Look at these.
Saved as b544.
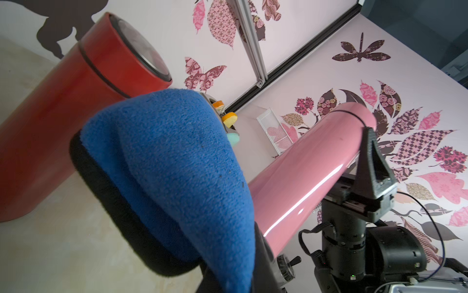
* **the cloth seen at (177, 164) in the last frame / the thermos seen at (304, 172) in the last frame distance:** 13.5 cm.
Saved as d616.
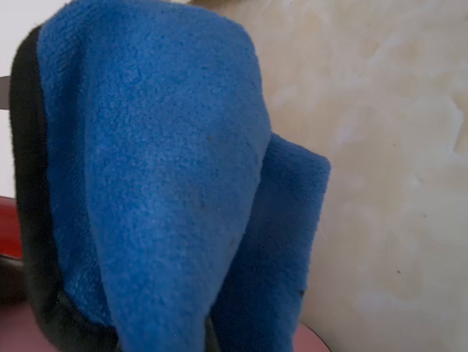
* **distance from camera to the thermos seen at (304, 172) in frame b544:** 16.3 cm.
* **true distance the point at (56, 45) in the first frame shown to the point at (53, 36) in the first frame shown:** 1.5 cm.
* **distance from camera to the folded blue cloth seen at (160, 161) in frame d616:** 7.2 cm.
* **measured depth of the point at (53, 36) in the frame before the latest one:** 33.1 cm.
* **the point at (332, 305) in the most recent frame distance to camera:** 19.2 cm.
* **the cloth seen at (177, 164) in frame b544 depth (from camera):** 6.7 cm.
